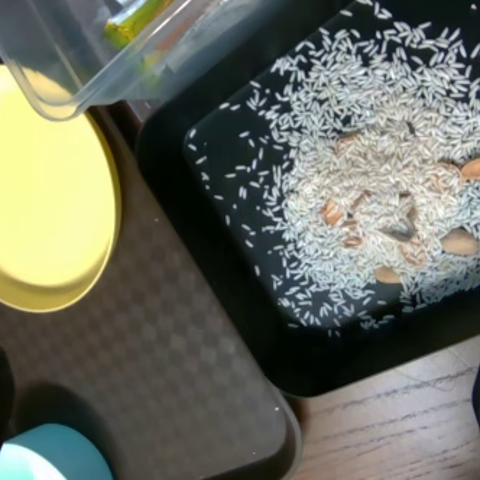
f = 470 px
Question: To set a sponge in the opposite half of the image from the part of the light blue bowl at x=49, y=453, should the robot put it in the right or left half?
A: right
B: left
Answer: A

Question: Would you be wrong to say the light blue bowl at x=49, y=453 is in neither the centre nor the left of the picture?
A: yes
B: no
Answer: A

